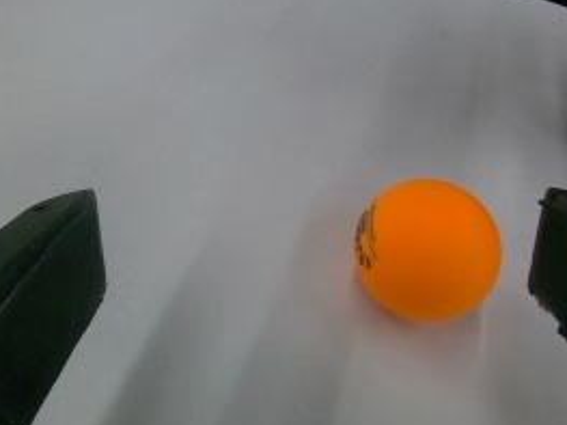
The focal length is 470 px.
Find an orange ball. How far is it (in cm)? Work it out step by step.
Location: (427, 242)
Endpoints: (356, 250), (501, 250)
Span in the image = 501 - 356 = 145 px
Actual span ≈ 3.7 cm
Depth = focal length · actual span / span in the image = 470 · 3.7 / 145 = 12.0 cm
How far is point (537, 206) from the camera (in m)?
0.183
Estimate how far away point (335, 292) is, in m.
0.146
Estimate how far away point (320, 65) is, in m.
0.220
